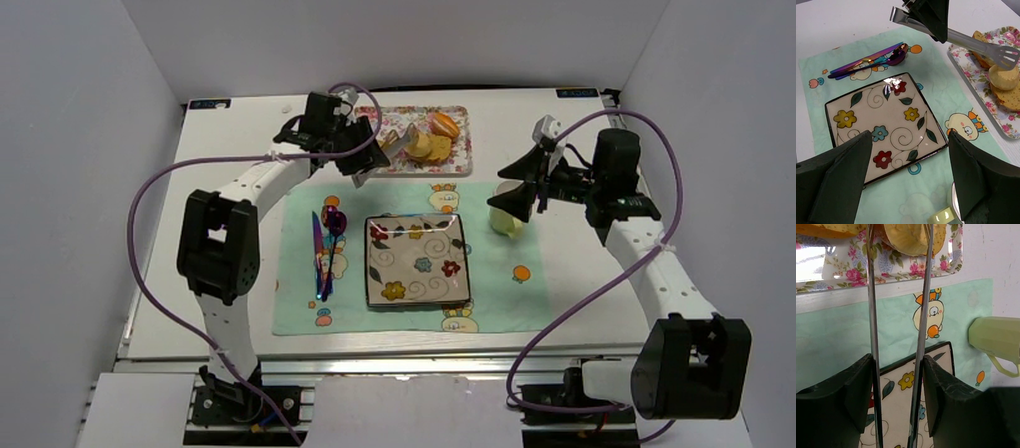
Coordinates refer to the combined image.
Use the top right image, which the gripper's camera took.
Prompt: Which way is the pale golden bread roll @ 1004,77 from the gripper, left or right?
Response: Right

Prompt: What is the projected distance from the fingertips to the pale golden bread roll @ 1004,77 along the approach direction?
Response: About 8.6 inches

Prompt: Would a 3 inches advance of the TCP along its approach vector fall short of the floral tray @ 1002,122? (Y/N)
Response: Y

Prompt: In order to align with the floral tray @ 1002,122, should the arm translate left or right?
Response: Right

